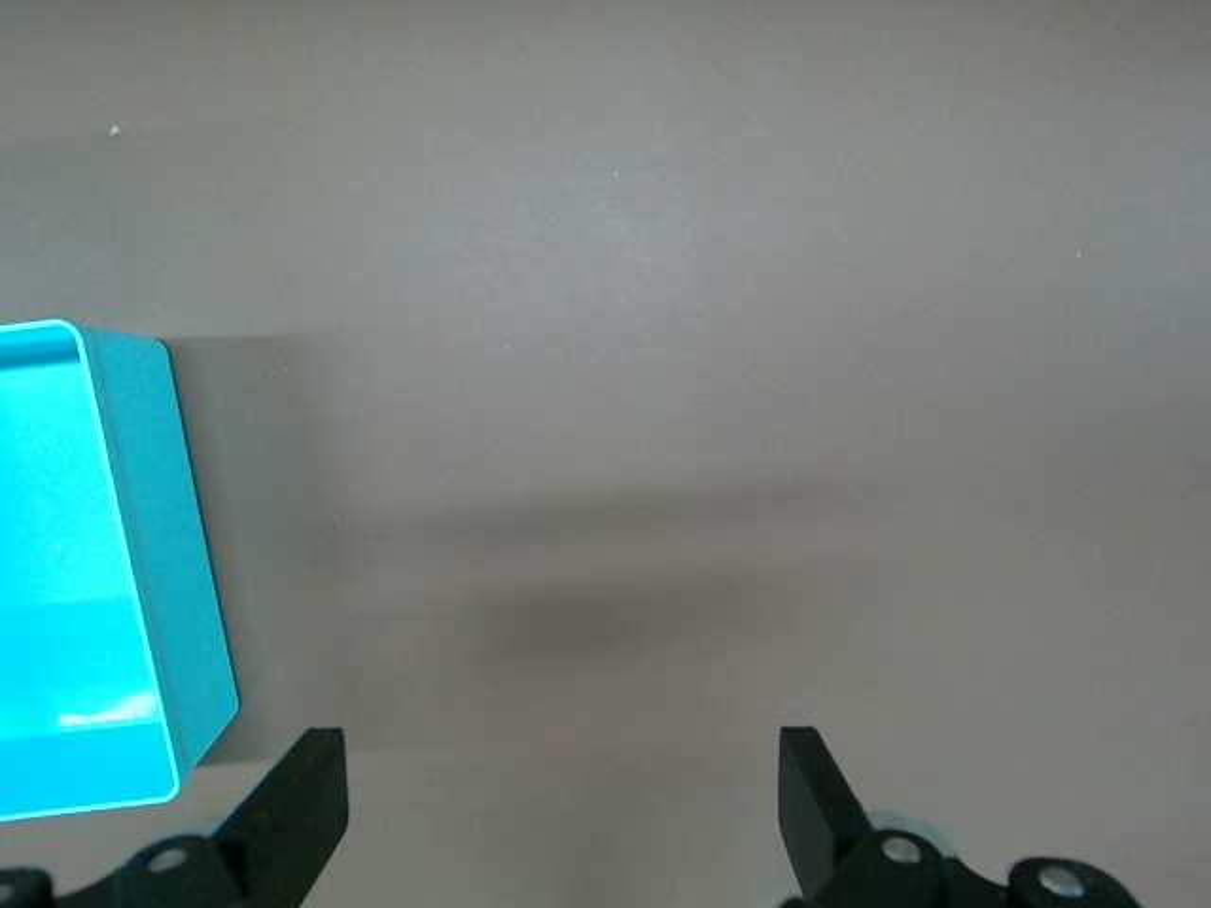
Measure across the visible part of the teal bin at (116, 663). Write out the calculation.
Actual size ≈ 32.0 cm
Edges: (119, 335), (119, 804)
Size in pixels = 804 - 335 = 469 px
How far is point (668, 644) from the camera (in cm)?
57.8
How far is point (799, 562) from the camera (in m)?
0.567
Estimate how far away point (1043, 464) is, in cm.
55.5
